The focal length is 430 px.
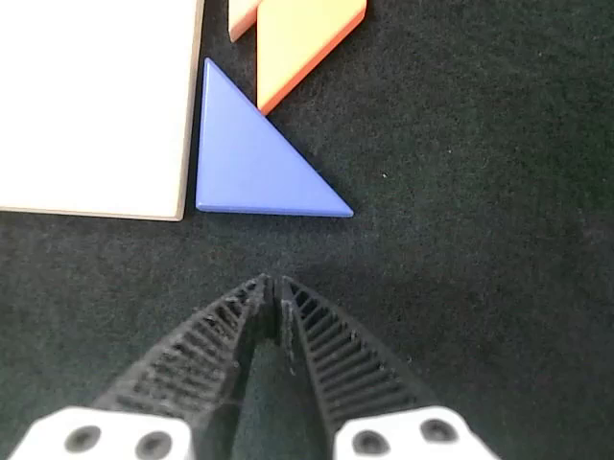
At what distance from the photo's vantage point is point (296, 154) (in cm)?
13.1

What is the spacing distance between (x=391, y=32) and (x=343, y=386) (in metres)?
0.114

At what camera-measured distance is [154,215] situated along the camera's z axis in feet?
0.443

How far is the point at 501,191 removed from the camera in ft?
0.463

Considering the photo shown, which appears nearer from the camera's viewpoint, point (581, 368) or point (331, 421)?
point (331, 421)

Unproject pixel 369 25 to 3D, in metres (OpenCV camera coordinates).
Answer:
(0.023, -0.066, 0.145)

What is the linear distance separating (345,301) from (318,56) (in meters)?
0.079

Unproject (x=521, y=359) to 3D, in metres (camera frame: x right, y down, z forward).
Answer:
(0.069, 0.043, 0.137)

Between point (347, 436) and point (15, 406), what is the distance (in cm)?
11.4

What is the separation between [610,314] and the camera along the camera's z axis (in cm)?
13.9

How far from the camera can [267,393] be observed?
13.5 cm

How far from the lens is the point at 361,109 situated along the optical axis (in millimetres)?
142

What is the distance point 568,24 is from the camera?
0.484ft

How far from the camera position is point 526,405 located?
136 millimetres

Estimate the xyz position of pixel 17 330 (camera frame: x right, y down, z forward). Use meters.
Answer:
(-0.087, 0.033, 0.134)

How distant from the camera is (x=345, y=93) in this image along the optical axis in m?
0.143

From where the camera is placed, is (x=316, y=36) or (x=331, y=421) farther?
(x=316, y=36)

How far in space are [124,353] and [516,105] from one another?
14.8 cm

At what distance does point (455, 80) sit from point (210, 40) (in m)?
0.081

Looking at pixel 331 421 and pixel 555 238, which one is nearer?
pixel 331 421

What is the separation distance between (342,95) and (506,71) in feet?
0.181
